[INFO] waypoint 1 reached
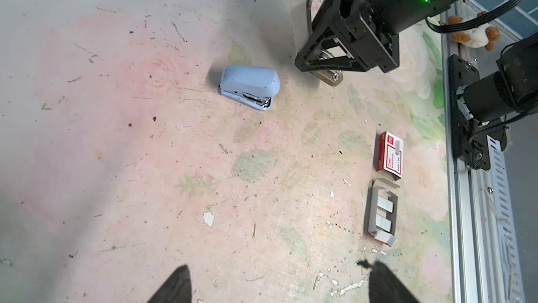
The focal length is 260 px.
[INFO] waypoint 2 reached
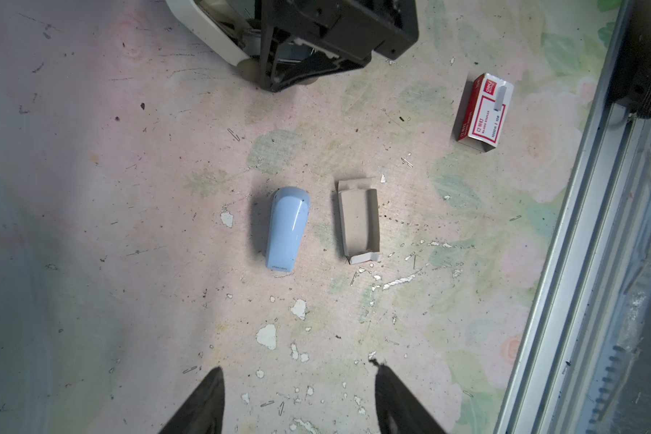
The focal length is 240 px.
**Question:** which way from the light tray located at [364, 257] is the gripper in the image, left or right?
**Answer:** left

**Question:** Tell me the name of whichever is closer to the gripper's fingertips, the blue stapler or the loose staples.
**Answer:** the blue stapler

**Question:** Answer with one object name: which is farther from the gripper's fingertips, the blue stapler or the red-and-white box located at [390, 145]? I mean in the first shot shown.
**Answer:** the red-and-white box

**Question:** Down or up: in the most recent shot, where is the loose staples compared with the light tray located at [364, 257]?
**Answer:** up

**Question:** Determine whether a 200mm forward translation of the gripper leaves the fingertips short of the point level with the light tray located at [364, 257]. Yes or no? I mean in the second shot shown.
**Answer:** no

